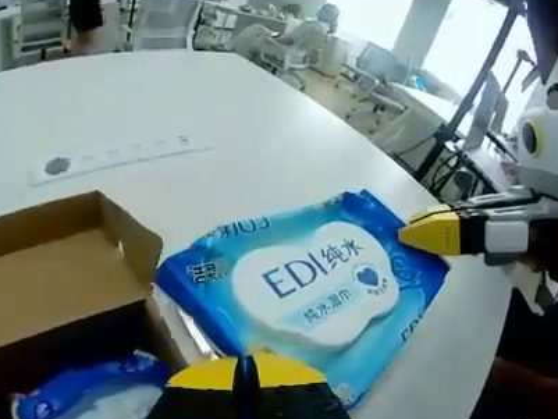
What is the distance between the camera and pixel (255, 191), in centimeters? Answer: Approximately 42.9 centimeters
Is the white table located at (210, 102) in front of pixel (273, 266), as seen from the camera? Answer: No
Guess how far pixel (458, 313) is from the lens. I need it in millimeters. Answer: Approximately 384 millimeters
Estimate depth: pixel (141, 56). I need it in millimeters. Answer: Approximately 761 millimeters
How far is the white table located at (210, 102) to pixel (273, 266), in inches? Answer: Approximately 21.7 inches
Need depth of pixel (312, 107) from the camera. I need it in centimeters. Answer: Approximately 78.6 centimeters
